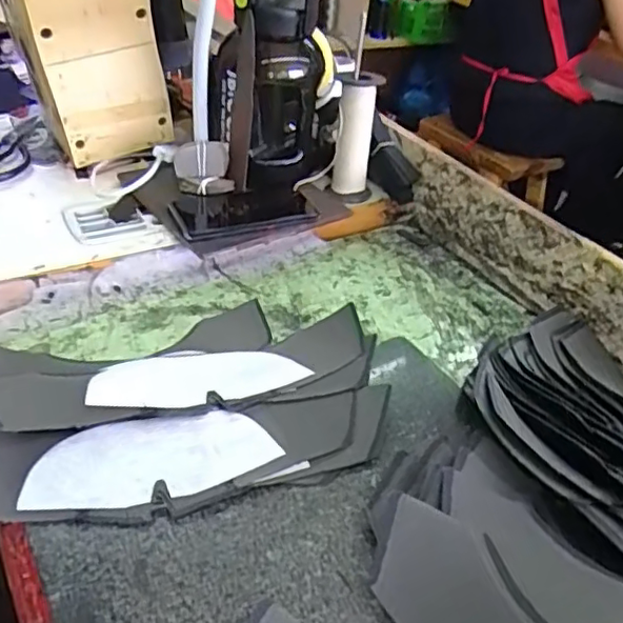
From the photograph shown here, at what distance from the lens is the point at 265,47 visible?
2.322ft

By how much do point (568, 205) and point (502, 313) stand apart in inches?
56.24

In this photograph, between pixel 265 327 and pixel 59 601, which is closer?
pixel 59 601

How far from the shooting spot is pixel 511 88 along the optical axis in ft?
5.463

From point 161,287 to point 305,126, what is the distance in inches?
11.15

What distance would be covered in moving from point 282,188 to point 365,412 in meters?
0.369

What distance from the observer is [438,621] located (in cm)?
34.8

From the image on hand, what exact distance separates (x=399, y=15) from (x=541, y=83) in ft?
2.732

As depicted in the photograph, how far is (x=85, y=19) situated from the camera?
677mm

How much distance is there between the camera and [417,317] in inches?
25.83

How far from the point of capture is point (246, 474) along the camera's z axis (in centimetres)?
42.6

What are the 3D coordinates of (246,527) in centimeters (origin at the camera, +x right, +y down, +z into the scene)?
(-4.2, 13.9, 40.3)

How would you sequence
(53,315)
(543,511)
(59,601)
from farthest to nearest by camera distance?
(53,315) → (543,511) → (59,601)

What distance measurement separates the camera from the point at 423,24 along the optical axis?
2267 millimetres

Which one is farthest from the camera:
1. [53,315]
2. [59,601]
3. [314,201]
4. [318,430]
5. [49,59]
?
[314,201]

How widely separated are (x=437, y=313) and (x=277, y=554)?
35.1 centimetres

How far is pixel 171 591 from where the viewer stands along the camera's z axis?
0.365 m

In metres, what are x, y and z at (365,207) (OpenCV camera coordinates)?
(0.068, -0.130, 0.787)

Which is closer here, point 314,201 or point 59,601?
point 59,601

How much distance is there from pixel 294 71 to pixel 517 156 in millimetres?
1191

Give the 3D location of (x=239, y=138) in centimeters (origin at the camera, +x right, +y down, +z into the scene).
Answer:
(-8.5, -20.5, 74.0)

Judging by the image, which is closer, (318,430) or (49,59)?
(318,430)

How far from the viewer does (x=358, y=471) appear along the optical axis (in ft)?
1.459
